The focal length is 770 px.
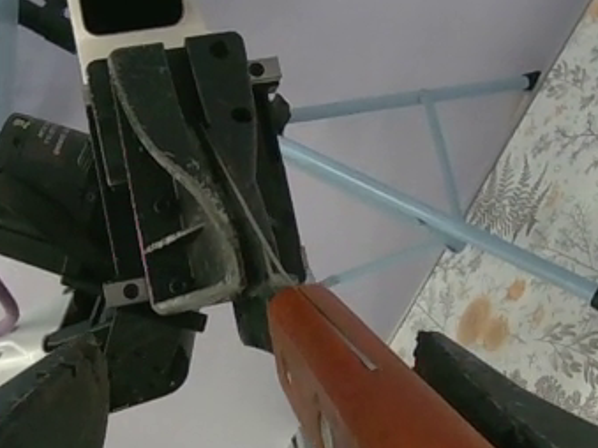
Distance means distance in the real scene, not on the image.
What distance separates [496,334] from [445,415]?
54.6 cm

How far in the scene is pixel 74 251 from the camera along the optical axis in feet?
1.192

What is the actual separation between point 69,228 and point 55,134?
0.147 ft

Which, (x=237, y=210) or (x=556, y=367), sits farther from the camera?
(x=556, y=367)

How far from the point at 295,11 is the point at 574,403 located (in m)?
0.467

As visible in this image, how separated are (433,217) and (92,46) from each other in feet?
1.026

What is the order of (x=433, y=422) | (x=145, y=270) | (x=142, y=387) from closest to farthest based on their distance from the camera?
(x=433, y=422) < (x=145, y=270) < (x=142, y=387)

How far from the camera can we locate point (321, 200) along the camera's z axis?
32.83 inches

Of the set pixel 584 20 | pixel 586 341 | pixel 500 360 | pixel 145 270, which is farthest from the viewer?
pixel 584 20

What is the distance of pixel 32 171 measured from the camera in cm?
34.7

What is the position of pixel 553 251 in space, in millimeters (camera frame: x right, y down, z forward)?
(196, 22, 600)

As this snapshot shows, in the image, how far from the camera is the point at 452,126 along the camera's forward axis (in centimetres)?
79.3

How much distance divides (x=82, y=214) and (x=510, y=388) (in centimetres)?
27.8

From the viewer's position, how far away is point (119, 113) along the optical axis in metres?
0.280

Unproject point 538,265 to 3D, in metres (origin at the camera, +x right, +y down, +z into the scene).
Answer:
(0.158, 0.028, 0.512)

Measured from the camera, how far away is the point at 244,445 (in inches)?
36.11

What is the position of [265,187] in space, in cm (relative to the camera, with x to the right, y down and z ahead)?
(-1.3, -1.3, 29.1)

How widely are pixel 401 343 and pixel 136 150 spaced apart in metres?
0.540

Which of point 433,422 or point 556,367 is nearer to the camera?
point 433,422

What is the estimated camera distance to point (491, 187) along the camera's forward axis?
0.740 meters

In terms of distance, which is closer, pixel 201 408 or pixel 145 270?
pixel 145 270

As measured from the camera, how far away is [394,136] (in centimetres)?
82.1

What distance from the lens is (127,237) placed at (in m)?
0.288
